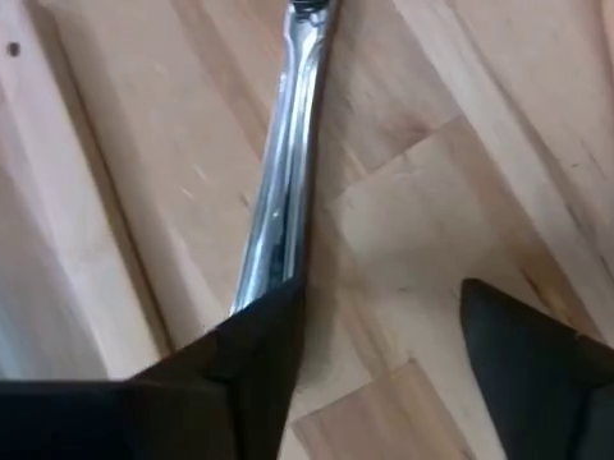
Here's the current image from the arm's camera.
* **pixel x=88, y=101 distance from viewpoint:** 11 cm
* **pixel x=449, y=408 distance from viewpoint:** 9 cm
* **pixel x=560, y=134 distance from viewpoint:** 8 cm
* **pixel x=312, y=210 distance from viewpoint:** 10 cm
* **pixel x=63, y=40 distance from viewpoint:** 11 cm
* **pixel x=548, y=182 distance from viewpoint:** 8 cm
